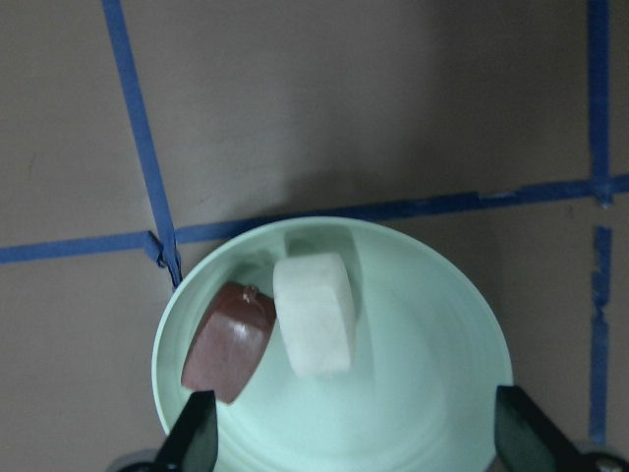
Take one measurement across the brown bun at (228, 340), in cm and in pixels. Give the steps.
Real size: about 3.8 cm
Edge pixels: (197, 327), (262, 355)
Size in the image = sqrt((262 - 197)^2 + (355 - 327)^2) = 71 px
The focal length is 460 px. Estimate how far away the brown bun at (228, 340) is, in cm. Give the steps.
Depth = focal length * real size / size in the image = 460 * 3.8 / 71 = 24.6 cm
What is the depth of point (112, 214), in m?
0.275
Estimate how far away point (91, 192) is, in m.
0.272
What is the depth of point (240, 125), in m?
0.252
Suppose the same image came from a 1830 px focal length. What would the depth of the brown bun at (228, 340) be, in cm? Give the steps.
Depth = focal length * real size / size in the image = 1830 * 3.8 / 71 = 97.9 cm
